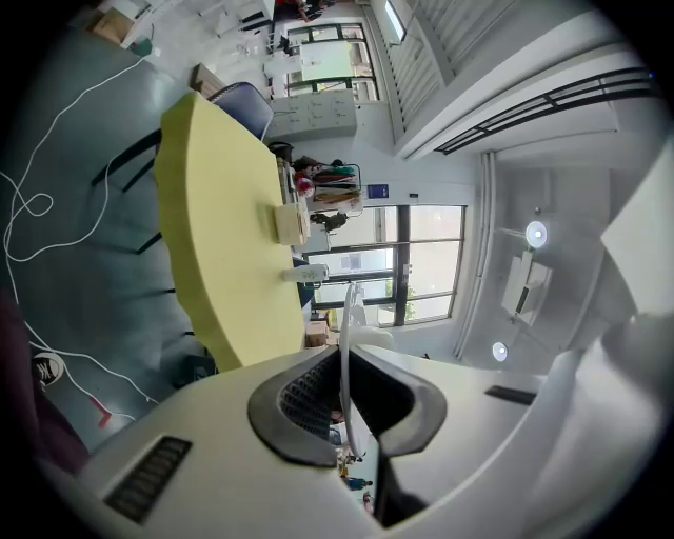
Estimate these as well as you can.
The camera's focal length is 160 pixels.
What's the distance to the table at 215,233 from the camera position? Don't guess: give "can't see it" if it isn't shown. Answer: 0.36 m.
Tell me the distance between the camera and the spot at pixel 294,280. Answer: 0.84 m.
I'd like the distance from the camera to the spot at pixel 325,231. Answer: 3.16 m.
